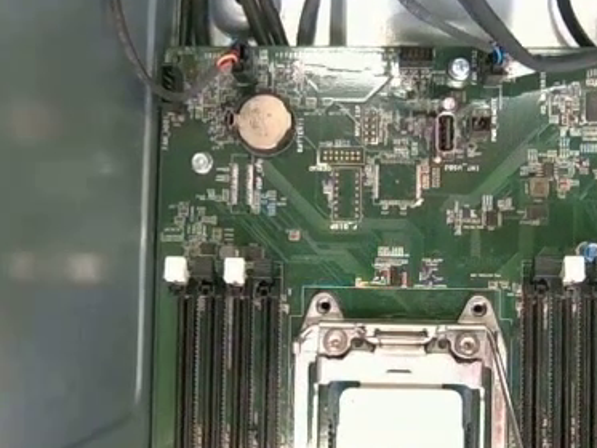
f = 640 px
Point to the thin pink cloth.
This image doesn't seem to have a thin pink cloth in it.
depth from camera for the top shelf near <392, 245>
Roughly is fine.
I can't see the top shelf here.
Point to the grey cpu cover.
<392, 336>
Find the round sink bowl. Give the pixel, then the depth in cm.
The camera can't see the round sink bowl from here.
